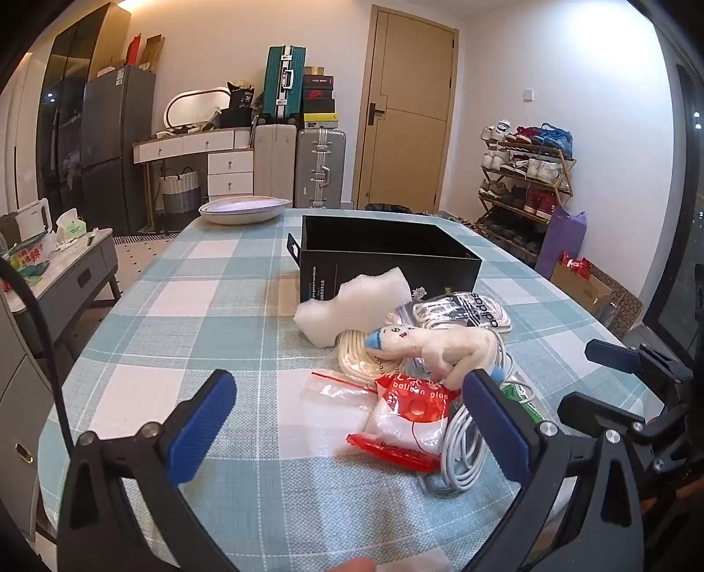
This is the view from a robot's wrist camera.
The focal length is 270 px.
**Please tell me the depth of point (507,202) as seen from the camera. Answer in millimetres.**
1475 millimetres

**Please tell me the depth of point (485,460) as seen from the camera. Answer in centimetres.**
13.7 centimetres

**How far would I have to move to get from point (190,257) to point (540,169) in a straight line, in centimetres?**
165.9 centimetres

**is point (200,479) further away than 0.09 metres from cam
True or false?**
true

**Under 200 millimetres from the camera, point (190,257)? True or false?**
false

